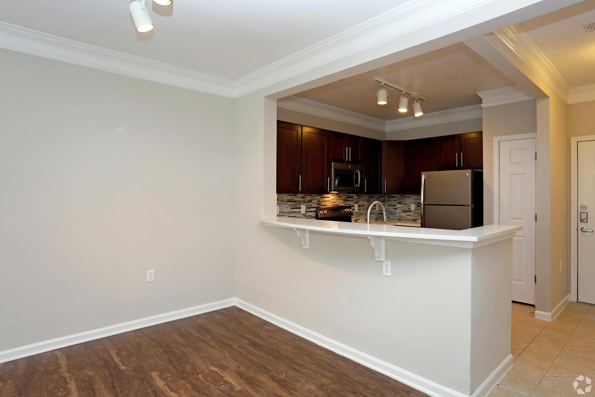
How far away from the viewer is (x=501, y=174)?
4.24 metres

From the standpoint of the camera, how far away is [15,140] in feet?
8.94

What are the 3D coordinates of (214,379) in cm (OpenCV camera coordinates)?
(-58, 126, 244)

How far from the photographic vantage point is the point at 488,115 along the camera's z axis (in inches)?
169

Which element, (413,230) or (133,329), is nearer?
(413,230)

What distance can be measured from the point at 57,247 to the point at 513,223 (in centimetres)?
472

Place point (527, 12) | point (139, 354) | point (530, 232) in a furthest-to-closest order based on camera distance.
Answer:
point (530, 232) → point (139, 354) → point (527, 12)

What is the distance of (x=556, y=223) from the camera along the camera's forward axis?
3.73 metres

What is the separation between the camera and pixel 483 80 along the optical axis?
379cm

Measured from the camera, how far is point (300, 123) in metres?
4.73

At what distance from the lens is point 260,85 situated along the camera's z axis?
364cm

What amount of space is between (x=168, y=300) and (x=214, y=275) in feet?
1.79

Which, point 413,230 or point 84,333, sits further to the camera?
point 84,333

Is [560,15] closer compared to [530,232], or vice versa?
[560,15]

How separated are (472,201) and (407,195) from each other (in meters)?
1.68

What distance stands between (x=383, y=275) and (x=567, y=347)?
73.4 inches

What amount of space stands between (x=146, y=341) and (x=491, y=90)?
4536 millimetres

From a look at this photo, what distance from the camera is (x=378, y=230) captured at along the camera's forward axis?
2.37 metres

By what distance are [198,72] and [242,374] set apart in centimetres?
286

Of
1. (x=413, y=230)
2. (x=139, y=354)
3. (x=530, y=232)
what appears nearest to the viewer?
(x=413, y=230)

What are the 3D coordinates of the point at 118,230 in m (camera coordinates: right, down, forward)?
(-1.65, 0.29, 3.23)

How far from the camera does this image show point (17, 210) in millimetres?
2736

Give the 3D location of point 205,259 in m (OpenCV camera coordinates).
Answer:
(-1.00, 0.66, 3.81)
